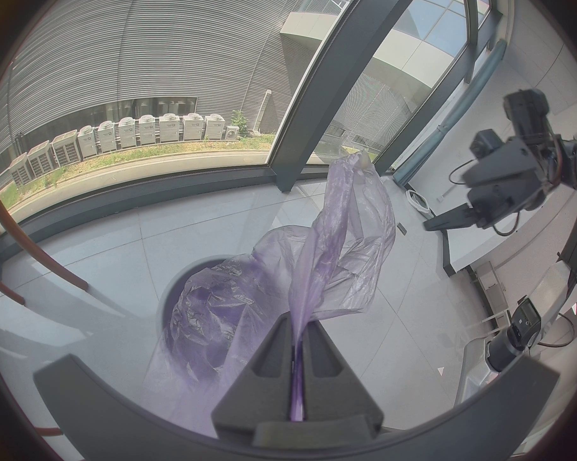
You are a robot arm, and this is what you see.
Query: Give the depth of the spot at pixel (232,223) relative to the camera. Give it in cm.
Result: 59.1
Query: If you measured straight from the spot at pixel (444,258) to the spot at pixel (156,214) with a ruler, what would you get? Give it in cm.
Result: 243.9
Query: What depth does the camera see the spot at pixel (385,146) at? Give it in cm.
Result: 142.4
